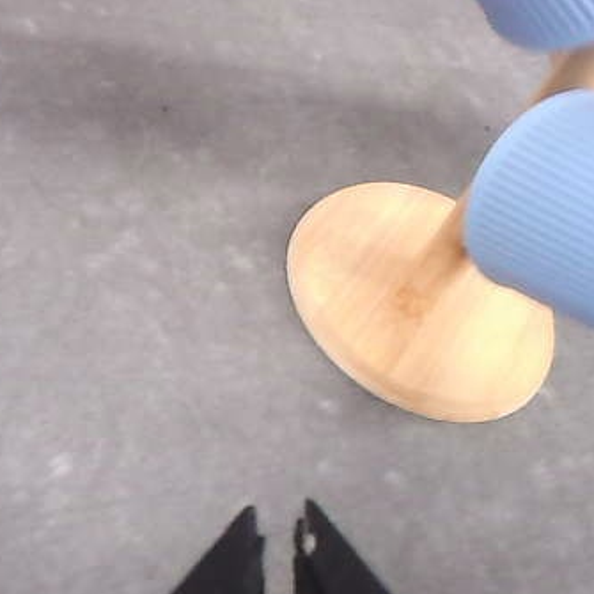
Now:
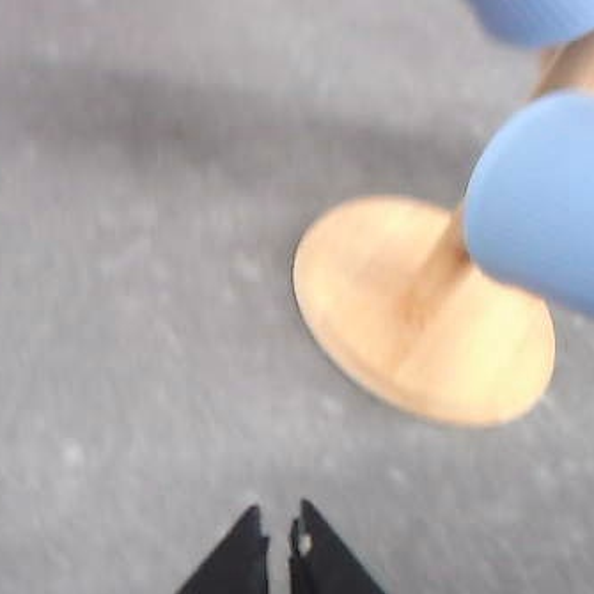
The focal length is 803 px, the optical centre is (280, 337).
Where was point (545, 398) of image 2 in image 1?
[543, 390]
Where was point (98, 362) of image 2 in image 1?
[85, 366]
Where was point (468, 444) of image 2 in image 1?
[465, 441]
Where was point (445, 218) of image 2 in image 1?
[444, 207]
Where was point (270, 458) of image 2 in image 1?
[263, 463]
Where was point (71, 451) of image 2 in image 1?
[59, 462]
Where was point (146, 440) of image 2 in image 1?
[136, 448]
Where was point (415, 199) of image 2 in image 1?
[411, 179]
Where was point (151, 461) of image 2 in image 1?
[142, 471]
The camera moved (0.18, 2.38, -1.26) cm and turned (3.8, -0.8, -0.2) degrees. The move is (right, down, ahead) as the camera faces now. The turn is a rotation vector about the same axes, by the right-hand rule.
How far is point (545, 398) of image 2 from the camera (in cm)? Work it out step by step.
Same point in image 1: (543, 390)
Lens distortion: small
Corrected for the turn = (543, 390) rotated by (-3.8, 0.8, 0.2) degrees = (557, 445)
Shift in y = 445 - 398 = 47 px
Pixels from centre = 445 - 337 = 108 px
Depth = (focal length * move down - pixels from centre * move ahead) / shift = (803 * 2.38 - 108 * (-1.26)) / 47 = (1911.14 - (-136.08)) / 47 = 2047.22 / 47 = 43.6 cm
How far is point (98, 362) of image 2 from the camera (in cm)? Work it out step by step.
Same point in image 1: (85, 366)
Lens distortion: small
Corrected for the turn = (85, 366) rotated by (-3.8, 0.8, 0.2) degrees = (96, 419)
Shift in y = 419 - 362 = 57 px
Pixels from centre = 419 - 337 = 82 px
Depth = (focal length * move down - pixels from centre * move ahead) / shift = (803 * 2.38 - 82 * (-1.26)) / 57 = (1911.14 - (-103.32)) / 57 = 2014.46 / 57 = 35.3 cm
